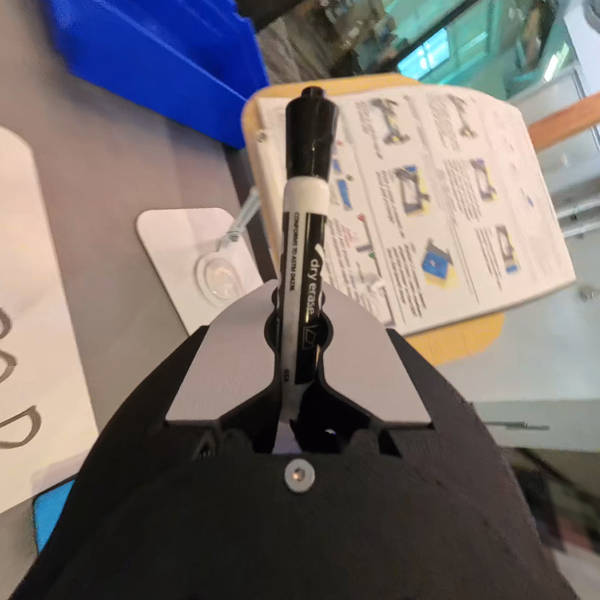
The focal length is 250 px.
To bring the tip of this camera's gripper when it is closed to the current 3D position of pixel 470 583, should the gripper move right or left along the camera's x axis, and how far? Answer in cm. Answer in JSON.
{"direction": "right", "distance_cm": 2.7}

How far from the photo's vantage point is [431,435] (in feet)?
0.20

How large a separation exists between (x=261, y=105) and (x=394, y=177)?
16.4 centimetres

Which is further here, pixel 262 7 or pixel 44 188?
pixel 262 7

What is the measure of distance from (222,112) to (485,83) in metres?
5.57

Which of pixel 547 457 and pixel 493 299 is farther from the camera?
pixel 547 457

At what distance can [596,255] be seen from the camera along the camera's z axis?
10.156 ft

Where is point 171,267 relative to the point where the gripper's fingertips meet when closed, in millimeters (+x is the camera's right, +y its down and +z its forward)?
(-166, -34, 182)

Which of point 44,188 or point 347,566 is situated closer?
point 347,566

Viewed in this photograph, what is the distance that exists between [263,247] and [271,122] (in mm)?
240

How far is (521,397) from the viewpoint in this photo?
3707 millimetres

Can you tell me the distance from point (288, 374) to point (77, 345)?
9.69 inches

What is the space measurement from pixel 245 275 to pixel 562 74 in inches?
173.21

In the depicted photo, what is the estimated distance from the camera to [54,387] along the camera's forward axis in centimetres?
21.6

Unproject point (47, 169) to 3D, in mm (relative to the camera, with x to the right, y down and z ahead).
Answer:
(-254, -131, 253)

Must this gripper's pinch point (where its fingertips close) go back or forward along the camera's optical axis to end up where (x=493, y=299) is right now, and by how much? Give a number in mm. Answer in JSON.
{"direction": "forward", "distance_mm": 136}

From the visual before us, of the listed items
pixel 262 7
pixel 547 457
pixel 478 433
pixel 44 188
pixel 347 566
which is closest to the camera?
pixel 347 566

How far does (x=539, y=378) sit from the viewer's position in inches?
140.06

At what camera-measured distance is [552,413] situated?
389.8cm

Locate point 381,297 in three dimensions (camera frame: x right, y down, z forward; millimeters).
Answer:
(86, -3, 264)

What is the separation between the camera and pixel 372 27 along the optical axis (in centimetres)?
457.2

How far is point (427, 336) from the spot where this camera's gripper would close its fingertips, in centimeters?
18.7

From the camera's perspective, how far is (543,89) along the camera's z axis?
282.7 centimetres

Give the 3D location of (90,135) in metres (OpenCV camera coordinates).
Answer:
(-0.245, -0.192, 0.294)

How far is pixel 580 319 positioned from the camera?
3244 mm

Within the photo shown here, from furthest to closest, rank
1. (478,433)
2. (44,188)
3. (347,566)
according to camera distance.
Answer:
(44,188) > (478,433) > (347,566)

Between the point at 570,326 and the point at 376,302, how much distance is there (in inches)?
181.98
